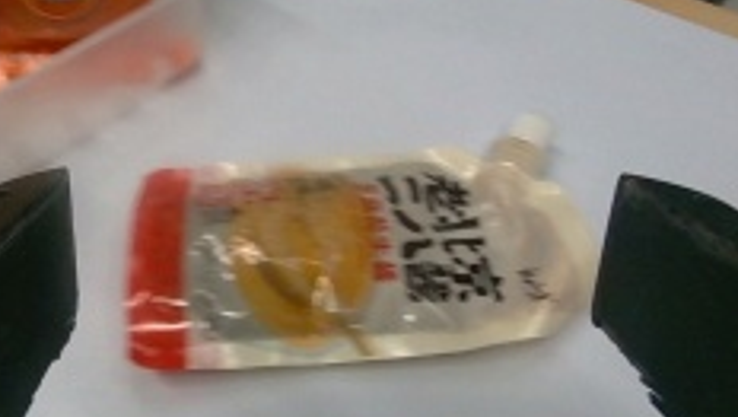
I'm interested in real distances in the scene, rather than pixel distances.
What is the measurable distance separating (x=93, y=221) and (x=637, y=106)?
239 millimetres

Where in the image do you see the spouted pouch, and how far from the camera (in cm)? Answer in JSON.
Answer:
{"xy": [357, 262], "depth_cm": 23.7}

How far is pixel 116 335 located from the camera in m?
0.234

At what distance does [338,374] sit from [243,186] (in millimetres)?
80

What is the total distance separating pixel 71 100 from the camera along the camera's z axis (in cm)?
27.0

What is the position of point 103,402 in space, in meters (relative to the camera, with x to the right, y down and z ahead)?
(-0.086, 0.064, 0.218)

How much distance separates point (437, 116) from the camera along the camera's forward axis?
314 millimetres

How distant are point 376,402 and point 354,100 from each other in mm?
146

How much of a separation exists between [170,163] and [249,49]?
85 millimetres

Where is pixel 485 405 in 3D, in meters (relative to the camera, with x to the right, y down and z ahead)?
(0.035, 0.062, 0.227)

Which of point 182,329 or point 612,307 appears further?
point 182,329

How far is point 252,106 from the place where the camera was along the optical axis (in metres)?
0.314

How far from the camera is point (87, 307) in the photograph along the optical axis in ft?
0.789

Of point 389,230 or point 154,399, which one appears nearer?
point 154,399

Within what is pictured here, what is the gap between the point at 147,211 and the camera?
24.6cm

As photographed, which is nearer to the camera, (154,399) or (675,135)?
(154,399)

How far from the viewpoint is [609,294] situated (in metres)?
0.098

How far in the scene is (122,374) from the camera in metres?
0.225
